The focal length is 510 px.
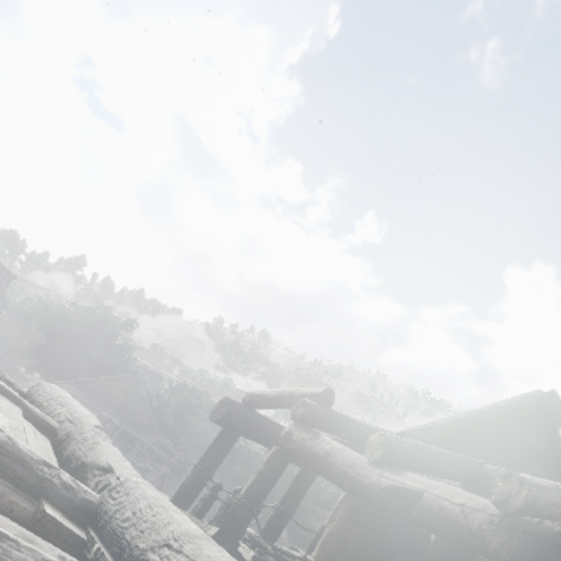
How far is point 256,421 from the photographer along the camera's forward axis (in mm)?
11143

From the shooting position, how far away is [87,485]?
4616 millimetres

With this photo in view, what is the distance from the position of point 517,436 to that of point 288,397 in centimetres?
677

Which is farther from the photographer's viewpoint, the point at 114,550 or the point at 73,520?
the point at 73,520

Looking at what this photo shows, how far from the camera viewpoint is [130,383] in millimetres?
44423

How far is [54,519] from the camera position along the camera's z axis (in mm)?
3714

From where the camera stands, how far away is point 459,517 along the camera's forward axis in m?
5.54

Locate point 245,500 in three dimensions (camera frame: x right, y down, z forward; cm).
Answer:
(-49, 370, 876)

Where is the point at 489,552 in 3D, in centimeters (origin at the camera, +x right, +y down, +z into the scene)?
(221, 285, 514)

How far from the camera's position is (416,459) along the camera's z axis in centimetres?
742

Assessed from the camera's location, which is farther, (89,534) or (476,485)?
(476,485)

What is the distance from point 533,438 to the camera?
42.6ft

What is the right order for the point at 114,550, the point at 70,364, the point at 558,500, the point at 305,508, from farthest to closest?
the point at 70,364 > the point at 305,508 > the point at 558,500 > the point at 114,550

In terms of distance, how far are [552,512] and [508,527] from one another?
58cm

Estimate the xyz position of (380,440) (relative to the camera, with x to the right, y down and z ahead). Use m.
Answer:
(1.50, 2.33, 7.27)

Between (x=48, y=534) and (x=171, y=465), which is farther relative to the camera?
(x=171, y=465)

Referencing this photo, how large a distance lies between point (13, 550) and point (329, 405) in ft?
26.0

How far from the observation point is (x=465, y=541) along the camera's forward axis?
213 inches

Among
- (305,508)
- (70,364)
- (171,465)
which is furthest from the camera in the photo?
(70,364)

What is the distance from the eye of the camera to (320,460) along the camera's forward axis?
791cm

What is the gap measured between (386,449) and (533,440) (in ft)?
26.7

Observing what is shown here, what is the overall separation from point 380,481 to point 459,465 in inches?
76.9

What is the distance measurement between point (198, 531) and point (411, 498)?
12.0 ft
